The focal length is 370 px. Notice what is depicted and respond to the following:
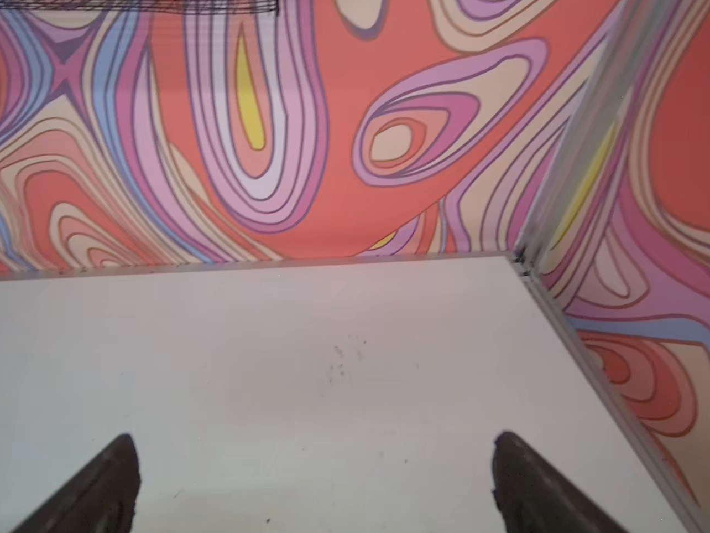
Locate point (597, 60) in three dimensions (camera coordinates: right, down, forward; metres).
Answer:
(0.308, -0.250, 0.505)

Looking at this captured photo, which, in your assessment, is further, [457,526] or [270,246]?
[270,246]

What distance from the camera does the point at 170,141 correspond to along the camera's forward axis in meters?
0.478

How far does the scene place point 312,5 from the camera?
41.3 cm

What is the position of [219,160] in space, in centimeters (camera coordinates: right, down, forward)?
(-19.7, -14.3, 50.9)

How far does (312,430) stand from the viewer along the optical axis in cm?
42.1

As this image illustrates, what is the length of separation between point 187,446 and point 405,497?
23.0cm

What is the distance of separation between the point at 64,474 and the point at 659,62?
772 mm

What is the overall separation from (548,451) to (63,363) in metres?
0.578

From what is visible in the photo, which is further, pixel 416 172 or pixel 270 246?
pixel 270 246

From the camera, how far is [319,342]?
1.647ft

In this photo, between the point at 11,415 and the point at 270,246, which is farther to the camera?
the point at 270,246

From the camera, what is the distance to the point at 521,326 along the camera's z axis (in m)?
0.554

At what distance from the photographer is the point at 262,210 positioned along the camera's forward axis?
0.569 meters

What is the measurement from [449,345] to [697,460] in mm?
264

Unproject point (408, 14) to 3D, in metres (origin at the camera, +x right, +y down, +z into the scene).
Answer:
(0.062, -0.282, 0.436)

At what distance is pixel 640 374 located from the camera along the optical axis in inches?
20.29

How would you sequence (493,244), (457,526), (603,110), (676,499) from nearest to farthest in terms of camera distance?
1. (457,526)
2. (676,499)
3. (603,110)
4. (493,244)

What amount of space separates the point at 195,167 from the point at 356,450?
405mm

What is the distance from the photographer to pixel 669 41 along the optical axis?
443 mm

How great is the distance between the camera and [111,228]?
1.781ft

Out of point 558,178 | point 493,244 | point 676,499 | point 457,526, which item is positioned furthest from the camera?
point 493,244

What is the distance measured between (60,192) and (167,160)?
0.170m
